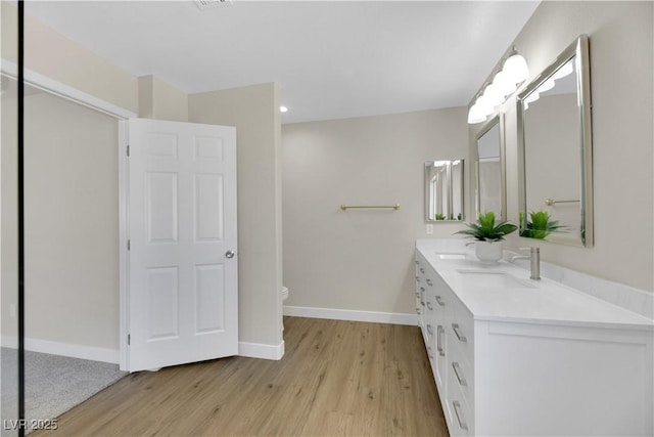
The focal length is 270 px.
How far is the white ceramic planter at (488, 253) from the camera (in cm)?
183.2
